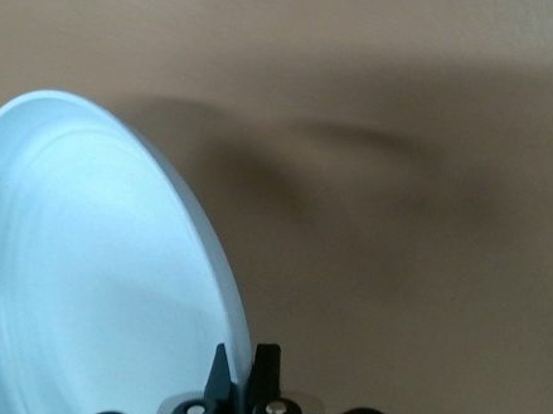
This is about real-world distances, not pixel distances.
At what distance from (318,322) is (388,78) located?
0.13m

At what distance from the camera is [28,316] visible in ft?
0.76

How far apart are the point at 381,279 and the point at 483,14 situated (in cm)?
12.1

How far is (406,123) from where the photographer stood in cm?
20.5

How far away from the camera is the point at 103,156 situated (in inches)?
7.46

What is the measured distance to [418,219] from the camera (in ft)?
0.70

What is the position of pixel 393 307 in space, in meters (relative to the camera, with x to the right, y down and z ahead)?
(0.055, 0.047, 0.229)

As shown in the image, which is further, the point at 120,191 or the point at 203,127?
the point at 203,127

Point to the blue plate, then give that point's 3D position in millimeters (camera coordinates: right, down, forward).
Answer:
(82,279), at (-86, 32, 216)

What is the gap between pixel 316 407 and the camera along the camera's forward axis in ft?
0.51

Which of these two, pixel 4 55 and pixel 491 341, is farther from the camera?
pixel 4 55

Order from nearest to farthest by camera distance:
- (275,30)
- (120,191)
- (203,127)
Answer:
1. (120,191)
2. (275,30)
3. (203,127)

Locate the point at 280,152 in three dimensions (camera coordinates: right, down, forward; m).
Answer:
(0.002, -0.027, 0.238)

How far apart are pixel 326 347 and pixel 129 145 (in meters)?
0.14

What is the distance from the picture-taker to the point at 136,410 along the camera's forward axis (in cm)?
21.1

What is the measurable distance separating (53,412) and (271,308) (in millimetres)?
114

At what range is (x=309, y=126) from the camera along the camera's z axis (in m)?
0.23

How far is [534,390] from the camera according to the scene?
208 mm
